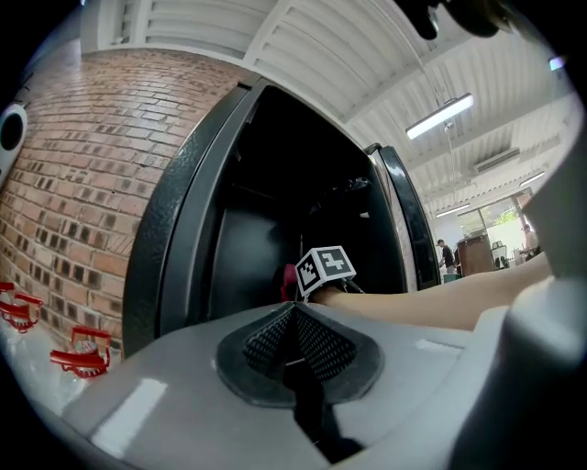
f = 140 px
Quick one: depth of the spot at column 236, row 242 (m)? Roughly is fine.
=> 0.38 m
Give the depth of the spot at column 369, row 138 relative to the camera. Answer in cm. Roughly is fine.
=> 186 cm
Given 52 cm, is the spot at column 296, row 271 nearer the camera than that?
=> yes
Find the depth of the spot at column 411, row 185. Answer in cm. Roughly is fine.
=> 25 cm
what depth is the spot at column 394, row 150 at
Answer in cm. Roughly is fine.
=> 30 cm
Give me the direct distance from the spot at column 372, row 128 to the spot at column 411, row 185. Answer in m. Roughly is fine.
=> 2.34 m
